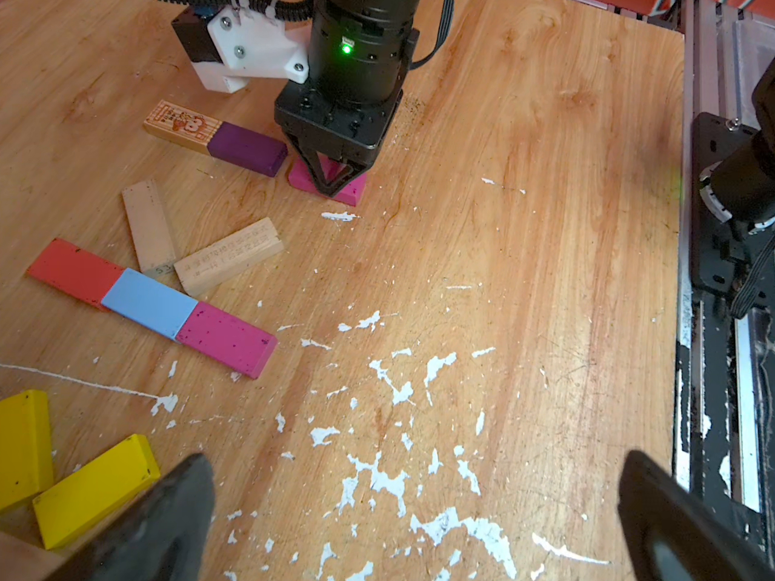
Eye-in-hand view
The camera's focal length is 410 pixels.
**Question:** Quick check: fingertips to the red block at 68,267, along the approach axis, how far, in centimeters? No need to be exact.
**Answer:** Looks like 19 cm.

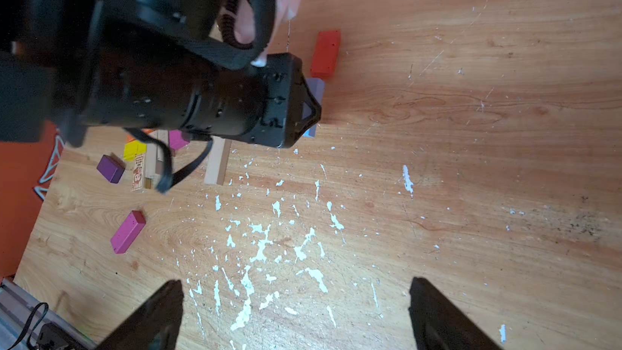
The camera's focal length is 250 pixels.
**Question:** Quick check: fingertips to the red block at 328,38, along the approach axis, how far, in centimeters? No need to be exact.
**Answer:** Looks like 32 cm.

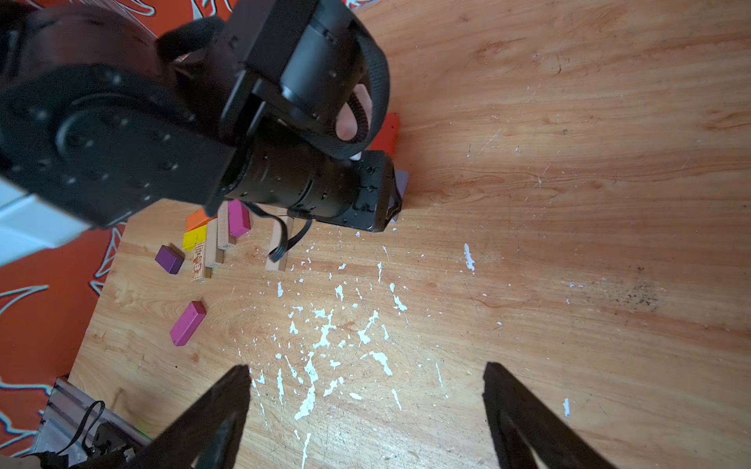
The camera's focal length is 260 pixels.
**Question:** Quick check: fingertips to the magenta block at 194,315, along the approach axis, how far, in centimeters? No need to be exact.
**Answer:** Looks like 25 cm.

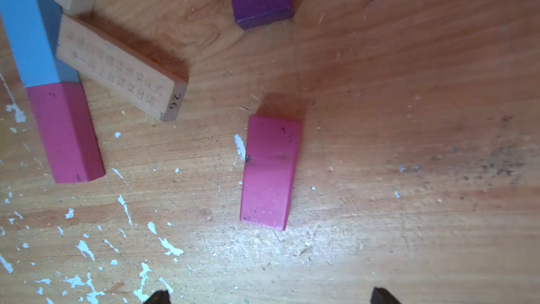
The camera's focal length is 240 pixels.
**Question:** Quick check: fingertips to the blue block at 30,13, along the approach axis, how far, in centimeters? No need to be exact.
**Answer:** Looks like 10 cm.

